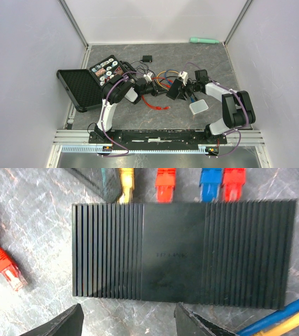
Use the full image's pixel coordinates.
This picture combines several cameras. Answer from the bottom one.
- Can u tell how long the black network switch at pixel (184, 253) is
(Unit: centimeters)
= 14.4
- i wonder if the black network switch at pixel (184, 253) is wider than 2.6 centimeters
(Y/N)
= Y.
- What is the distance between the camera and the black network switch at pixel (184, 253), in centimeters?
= 14.0
